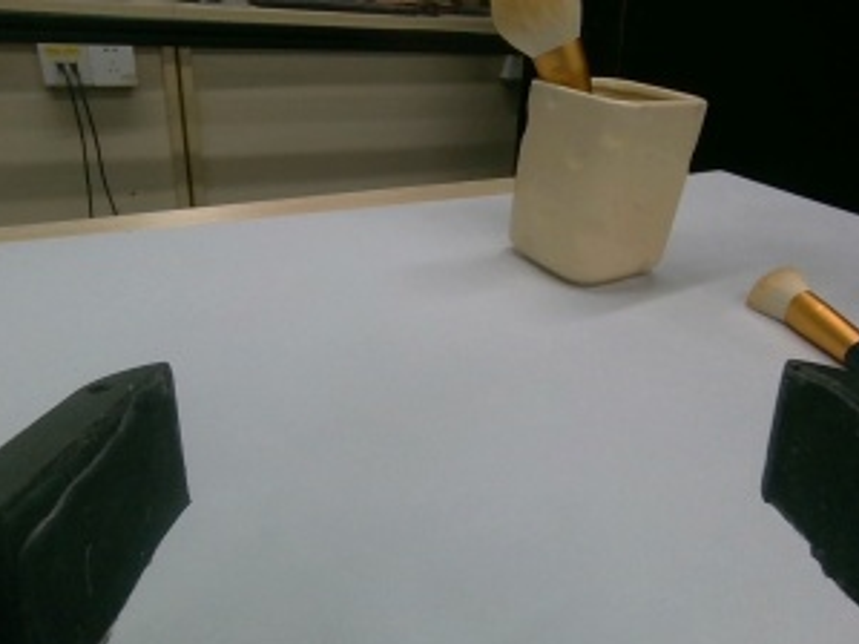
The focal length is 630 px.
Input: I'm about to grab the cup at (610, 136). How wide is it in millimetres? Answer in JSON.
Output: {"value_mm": 97}
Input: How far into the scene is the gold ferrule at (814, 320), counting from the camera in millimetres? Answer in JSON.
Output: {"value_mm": 335}
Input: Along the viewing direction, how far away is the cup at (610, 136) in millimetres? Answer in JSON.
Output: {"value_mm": 331}
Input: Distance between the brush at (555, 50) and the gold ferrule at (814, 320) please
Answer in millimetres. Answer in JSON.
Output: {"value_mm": 205}
